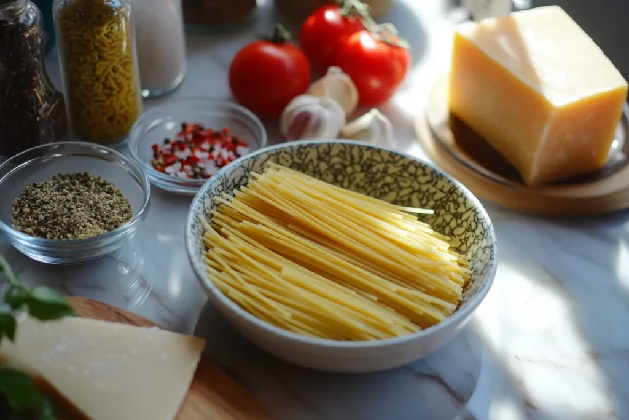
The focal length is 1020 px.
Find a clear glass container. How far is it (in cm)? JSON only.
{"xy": [172, 123], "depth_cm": 81.5}
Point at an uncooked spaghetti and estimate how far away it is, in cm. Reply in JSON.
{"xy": [331, 260], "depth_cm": 63.2}
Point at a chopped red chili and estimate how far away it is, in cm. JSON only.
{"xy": [198, 152], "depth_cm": 76.4}
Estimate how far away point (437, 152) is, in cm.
78.9
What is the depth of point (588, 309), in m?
0.681
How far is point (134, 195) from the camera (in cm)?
72.5
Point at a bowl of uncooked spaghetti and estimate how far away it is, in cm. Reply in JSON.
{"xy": [341, 254], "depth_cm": 64.4}
